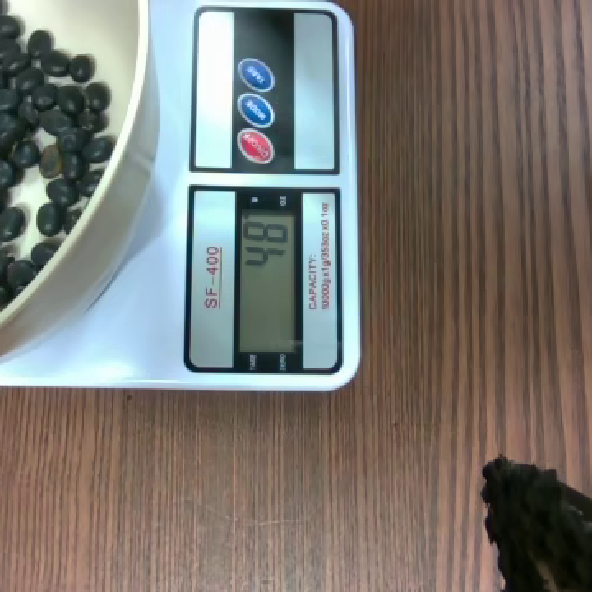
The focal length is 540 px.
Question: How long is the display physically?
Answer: ~5.2 centimetres

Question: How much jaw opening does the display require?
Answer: ~2.0 centimetres

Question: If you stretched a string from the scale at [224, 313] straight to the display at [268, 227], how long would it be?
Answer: ~3.5 centimetres

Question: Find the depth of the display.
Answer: ~19.6 centimetres

